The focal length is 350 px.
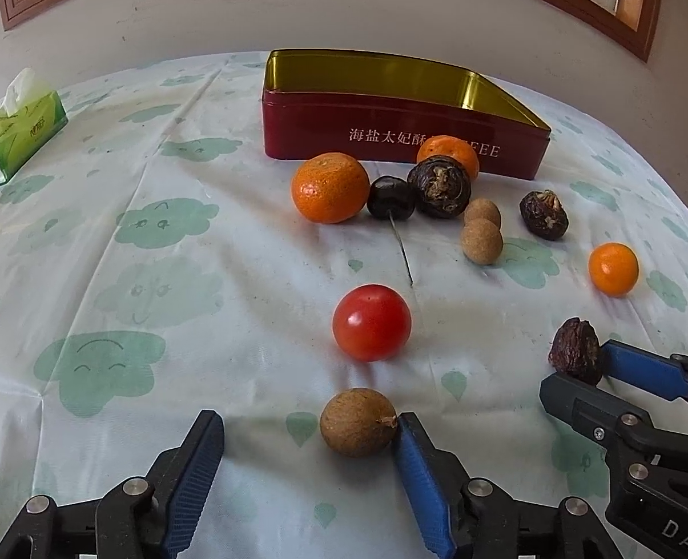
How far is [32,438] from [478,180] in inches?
12.62

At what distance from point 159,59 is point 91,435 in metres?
0.76

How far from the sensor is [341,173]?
17.5 cm

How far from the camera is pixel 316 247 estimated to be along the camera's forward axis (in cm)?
18.1

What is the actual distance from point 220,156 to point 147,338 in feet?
0.52

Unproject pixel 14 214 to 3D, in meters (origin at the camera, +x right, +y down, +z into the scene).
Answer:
(-0.266, -0.067, 0.191)

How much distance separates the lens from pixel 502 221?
0.22 meters

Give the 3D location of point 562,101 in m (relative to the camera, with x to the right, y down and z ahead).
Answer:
(0.536, -0.447, 0.656)

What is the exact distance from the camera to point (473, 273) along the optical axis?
7.19 inches

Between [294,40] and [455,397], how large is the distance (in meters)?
0.70

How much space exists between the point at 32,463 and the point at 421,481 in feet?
0.50

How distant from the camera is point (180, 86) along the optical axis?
14.63 inches

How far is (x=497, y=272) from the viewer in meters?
0.19

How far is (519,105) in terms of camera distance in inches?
11.14

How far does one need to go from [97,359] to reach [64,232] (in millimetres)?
115

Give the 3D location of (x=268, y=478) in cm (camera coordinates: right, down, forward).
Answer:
(-2.5, 6.7, 10.4)

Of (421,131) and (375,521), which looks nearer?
(375,521)

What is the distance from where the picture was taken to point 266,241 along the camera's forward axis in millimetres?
181

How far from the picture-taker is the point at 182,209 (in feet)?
0.64

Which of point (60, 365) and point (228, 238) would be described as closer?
point (60, 365)

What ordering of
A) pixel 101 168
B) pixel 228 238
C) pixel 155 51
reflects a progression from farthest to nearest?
pixel 155 51, pixel 101 168, pixel 228 238

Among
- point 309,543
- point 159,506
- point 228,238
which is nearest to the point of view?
point 159,506

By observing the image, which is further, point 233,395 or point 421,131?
point 421,131
